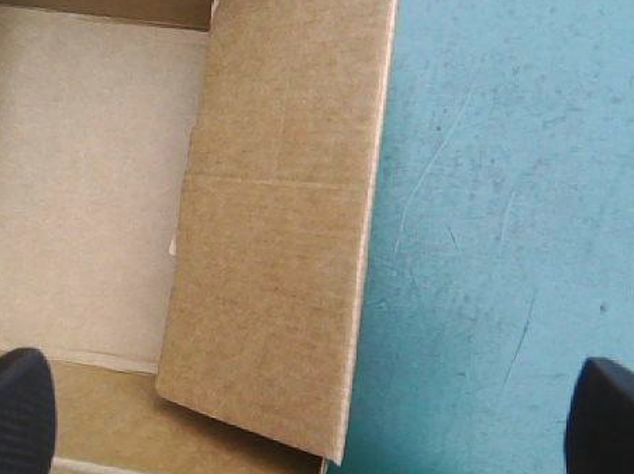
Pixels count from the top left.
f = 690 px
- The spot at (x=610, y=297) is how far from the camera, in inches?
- 13.2 in, roughly.
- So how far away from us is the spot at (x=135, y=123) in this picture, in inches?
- Around 14.2 in.
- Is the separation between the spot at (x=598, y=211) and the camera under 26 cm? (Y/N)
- N
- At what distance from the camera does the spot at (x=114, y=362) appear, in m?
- Close to 0.344 m.
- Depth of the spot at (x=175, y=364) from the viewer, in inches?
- Estimated at 10.7 in.
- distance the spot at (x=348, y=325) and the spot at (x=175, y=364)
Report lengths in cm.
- About 8.8 cm apart.
